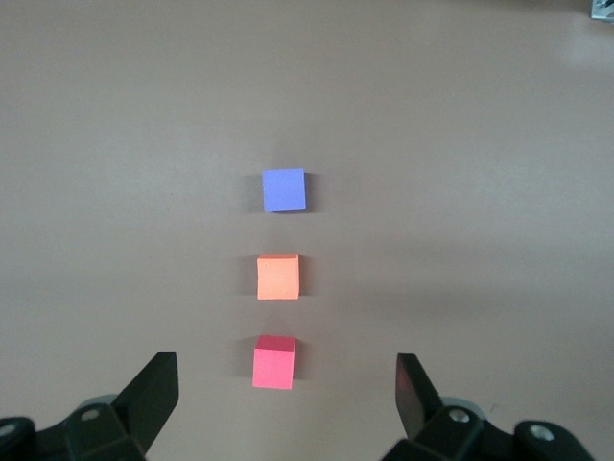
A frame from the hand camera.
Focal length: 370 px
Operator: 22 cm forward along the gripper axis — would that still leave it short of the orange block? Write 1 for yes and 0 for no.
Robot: 1
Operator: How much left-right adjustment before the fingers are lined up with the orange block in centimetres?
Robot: 3.7 left
